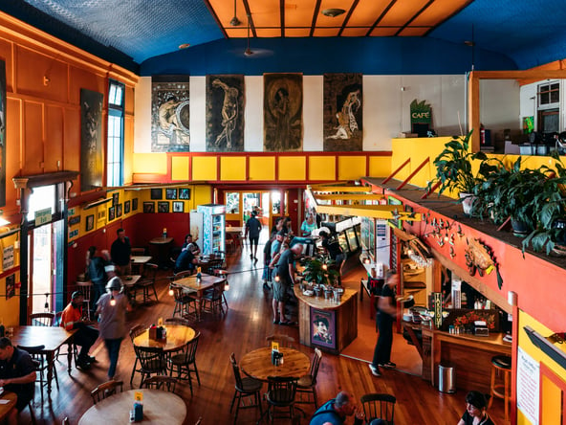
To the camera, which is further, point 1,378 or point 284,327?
point 284,327

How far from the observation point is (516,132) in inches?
514

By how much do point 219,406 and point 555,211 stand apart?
4.85 m

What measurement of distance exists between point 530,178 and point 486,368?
3661 mm

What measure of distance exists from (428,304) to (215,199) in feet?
30.6

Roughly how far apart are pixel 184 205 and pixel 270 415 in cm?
981

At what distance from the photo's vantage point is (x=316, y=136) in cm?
1419

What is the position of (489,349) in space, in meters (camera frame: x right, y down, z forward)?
(2.90, 1.93, 6.75)

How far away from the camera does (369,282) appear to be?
1056 centimetres

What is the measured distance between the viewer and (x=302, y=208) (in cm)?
1645

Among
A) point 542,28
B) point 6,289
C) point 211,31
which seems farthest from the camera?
point 211,31

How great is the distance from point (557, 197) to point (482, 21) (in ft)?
30.8

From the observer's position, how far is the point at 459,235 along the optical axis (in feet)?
19.0

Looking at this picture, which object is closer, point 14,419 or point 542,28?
point 14,419

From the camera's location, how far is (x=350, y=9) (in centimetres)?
1158

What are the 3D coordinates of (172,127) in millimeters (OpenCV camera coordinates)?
(-3282, -2515, 14144)

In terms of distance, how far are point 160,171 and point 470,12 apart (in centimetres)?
924

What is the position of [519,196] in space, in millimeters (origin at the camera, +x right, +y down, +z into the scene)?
(2038, -136, 4132)

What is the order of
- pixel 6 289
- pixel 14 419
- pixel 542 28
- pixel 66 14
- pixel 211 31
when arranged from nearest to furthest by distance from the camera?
pixel 14 419 < pixel 6 289 < pixel 66 14 < pixel 542 28 < pixel 211 31

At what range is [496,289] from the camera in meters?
4.84

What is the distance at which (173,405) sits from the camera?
5.16m

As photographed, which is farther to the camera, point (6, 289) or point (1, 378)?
point (6, 289)

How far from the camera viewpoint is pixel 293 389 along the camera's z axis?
19.5 feet
